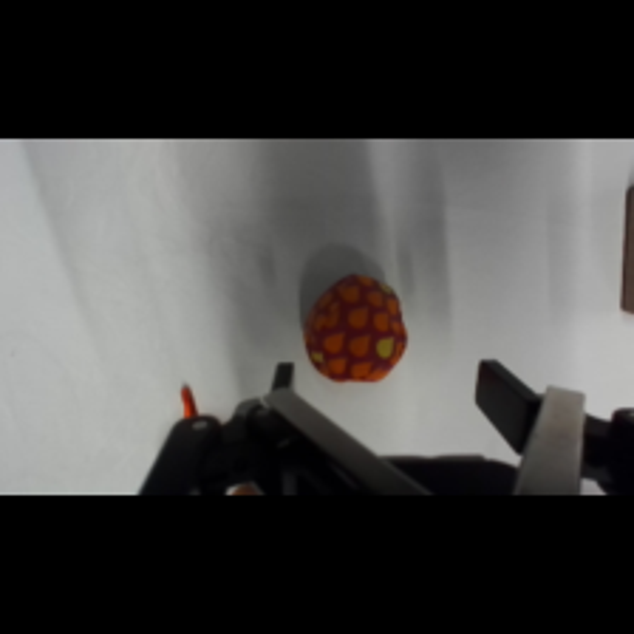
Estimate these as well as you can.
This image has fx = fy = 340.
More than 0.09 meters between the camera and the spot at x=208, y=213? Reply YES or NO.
YES
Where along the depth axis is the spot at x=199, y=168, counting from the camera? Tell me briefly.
Approximately 0.215 meters.
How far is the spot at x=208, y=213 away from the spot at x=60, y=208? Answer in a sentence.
It's about 0.092 meters.
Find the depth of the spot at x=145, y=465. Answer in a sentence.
I'd estimate 0.261 meters.
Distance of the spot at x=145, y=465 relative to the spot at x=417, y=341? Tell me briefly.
Somewhere around 0.225 meters.
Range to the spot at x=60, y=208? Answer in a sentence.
It's 0.216 meters away.
